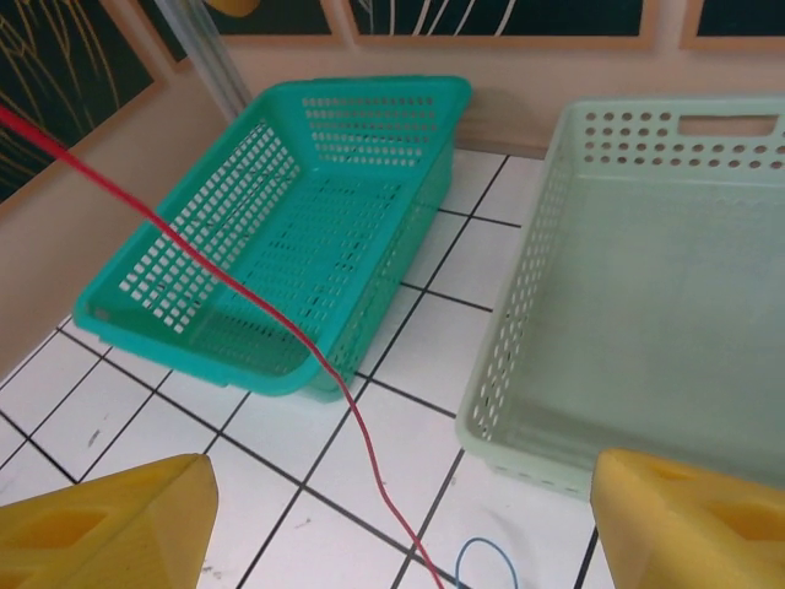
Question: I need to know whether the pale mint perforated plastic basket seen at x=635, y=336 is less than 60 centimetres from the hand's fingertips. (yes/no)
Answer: yes

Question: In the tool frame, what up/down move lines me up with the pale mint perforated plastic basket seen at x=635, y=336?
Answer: down: 11.7 centimetres

